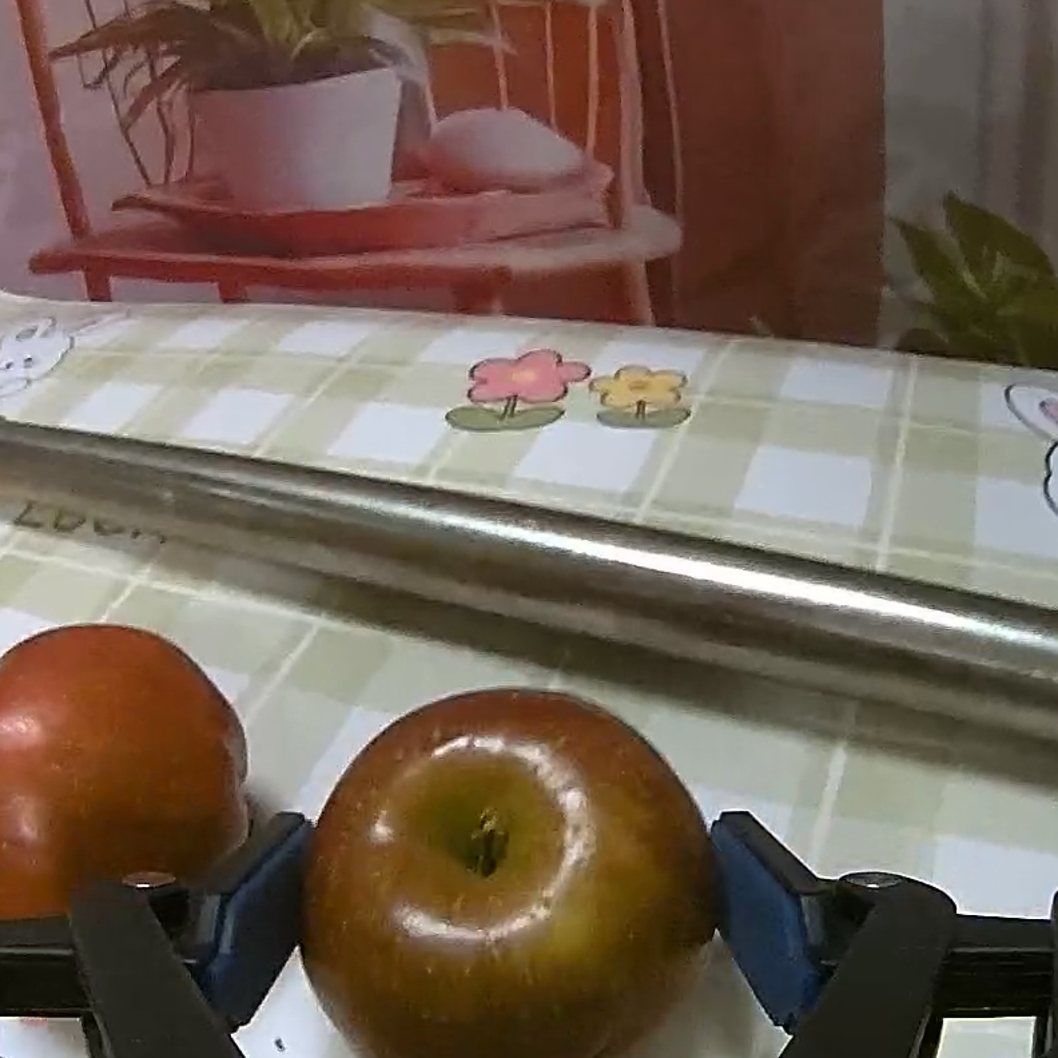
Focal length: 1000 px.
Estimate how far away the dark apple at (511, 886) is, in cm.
12.2
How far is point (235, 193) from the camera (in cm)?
57.2
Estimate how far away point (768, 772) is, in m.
0.198
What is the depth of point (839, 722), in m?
0.204
